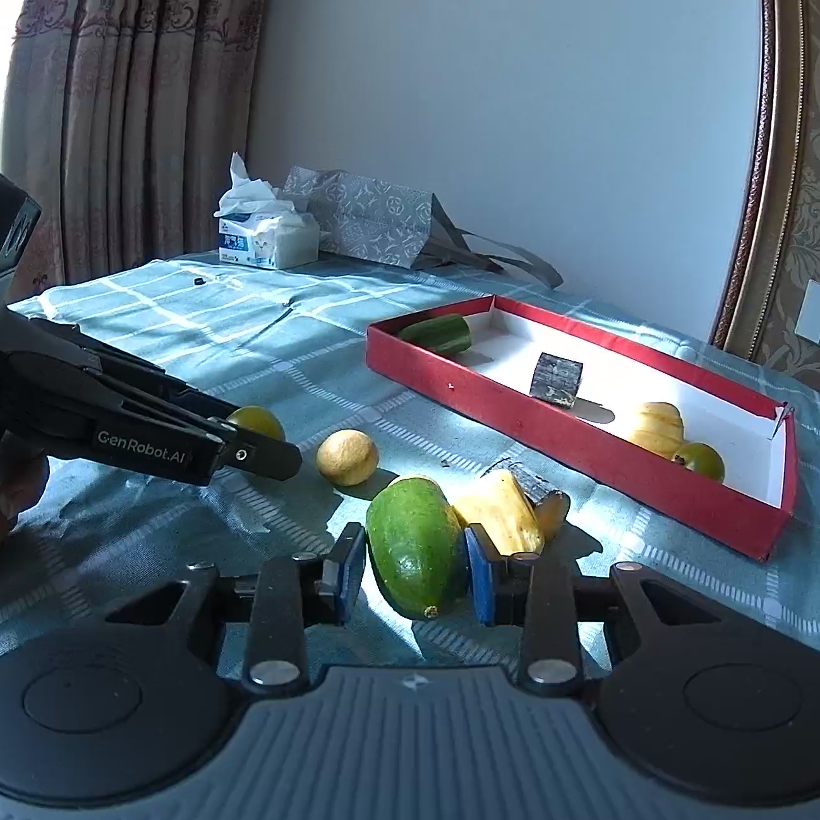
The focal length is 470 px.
Given that the red box located at column 732, row 417 won't move, must the cucumber located at column 416, row 548 go left or right to reach it? -> Right
As the camera sees it, how much left or right, up or down, and forward or back does the cucumber located at column 416, row 548 need to travel to get to the yellow fruit located at column 346, row 457? -> Left by 3.4 centimeters; up by 1.6 centimeters; forward by 10.8 centimeters
camera-relative depth of the yellow fruit located at column 346, row 457 versus the red box located at column 732, row 417: farther or closer? -> Closer
To be at the patterned bag located at column 367, row 218, must the red box located at column 732, row 417 go farther from the camera or closer to it? -> Farther
